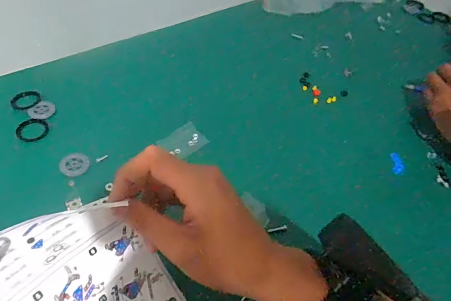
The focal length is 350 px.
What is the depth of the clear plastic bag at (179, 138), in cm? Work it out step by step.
Opposite edges: (157, 145), (192, 122)
Physical size ≈ 5.4 cm
Size in the image = √((192 - 157)² + (145 - 122)²) = 42 px
Distance = focal length · physical size / size in the image = 350 · 5.4 / 42 = 45.0 cm
